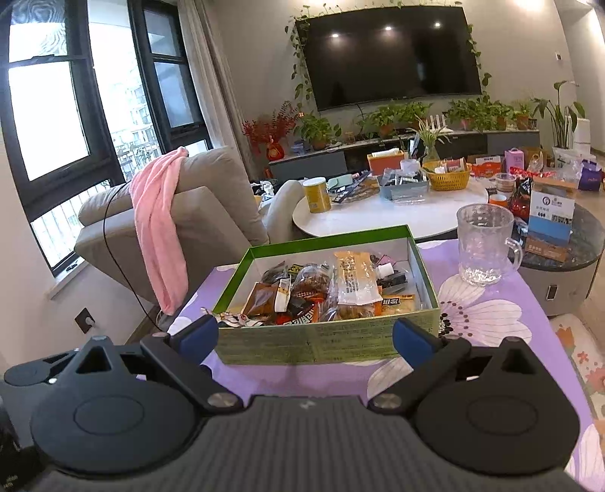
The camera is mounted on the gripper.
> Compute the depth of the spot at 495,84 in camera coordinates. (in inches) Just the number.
73.6
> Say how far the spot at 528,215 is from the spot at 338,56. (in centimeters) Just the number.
213.4
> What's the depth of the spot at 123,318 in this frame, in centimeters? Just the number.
116.3
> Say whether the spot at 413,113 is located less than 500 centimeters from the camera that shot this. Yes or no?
yes
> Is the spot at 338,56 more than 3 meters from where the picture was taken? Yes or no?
no
